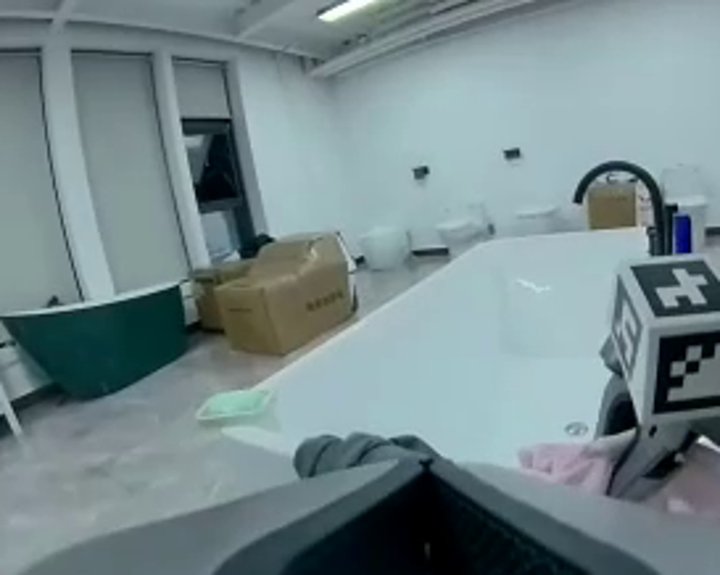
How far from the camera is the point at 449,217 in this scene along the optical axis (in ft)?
14.44

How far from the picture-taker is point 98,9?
255.8 cm

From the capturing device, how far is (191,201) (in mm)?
3523

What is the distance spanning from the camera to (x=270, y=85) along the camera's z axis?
4.10 metres

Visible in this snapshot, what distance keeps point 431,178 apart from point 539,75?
1.64m

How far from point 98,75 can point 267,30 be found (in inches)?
69.16

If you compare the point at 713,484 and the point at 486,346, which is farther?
the point at 486,346

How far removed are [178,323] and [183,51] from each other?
2.53 meters

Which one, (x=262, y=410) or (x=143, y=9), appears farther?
(x=143, y=9)

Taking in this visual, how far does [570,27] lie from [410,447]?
4.25 meters

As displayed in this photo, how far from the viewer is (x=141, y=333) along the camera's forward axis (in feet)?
8.50

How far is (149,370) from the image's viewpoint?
264.7 centimetres

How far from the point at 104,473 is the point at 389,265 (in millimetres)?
3435

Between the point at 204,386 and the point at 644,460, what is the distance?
2405 millimetres

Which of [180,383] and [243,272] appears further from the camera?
[243,272]

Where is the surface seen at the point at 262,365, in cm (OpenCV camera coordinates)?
(-60.9, 48.2, 246.5)

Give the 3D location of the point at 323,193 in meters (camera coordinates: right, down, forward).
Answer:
(-0.455, -1.122, 4.740)

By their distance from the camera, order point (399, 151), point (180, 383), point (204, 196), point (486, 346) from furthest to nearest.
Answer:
1. point (399, 151)
2. point (204, 196)
3. point (180, 383)
4. point (486, 346)

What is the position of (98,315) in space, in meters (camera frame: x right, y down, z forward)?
(-1.621, 0.178, 2.309)

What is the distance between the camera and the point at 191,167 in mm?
3739

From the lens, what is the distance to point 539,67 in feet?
11.16

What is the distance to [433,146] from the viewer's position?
430.8cm

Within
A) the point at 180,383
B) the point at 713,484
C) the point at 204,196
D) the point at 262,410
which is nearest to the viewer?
the point at 713,484
